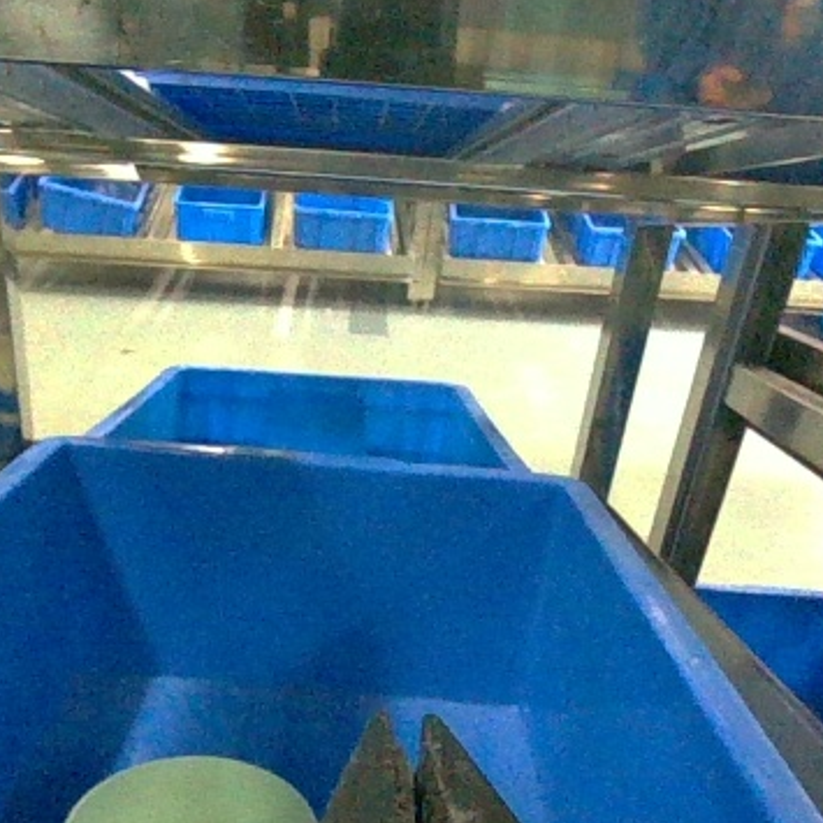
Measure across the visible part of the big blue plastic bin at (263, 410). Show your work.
True size ≈ 33.0 cm
Endpoints: (128, 401), (493, 427)
Size in the image = sqrt((493 - 128)^2 + (427 - 401)^2) = 366 px
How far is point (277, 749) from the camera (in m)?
0.60
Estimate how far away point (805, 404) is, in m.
0.78
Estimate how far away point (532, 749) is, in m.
0.60
